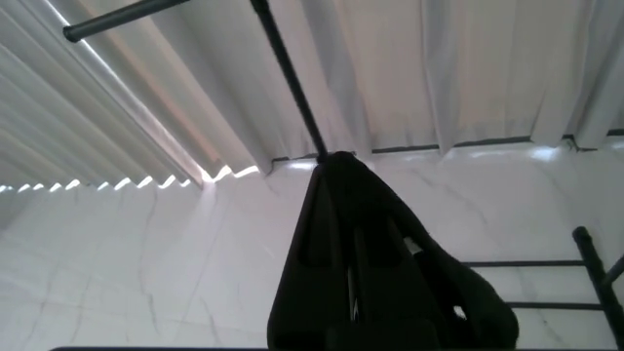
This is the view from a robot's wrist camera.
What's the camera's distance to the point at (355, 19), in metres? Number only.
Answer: 1.164
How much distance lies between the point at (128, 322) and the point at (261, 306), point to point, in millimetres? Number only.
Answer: 685
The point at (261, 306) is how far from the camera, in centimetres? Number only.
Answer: 132.1
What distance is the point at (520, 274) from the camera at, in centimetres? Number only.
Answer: 110.1
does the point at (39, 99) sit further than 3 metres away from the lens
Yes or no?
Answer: No.
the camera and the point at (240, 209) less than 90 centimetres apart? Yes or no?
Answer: No.
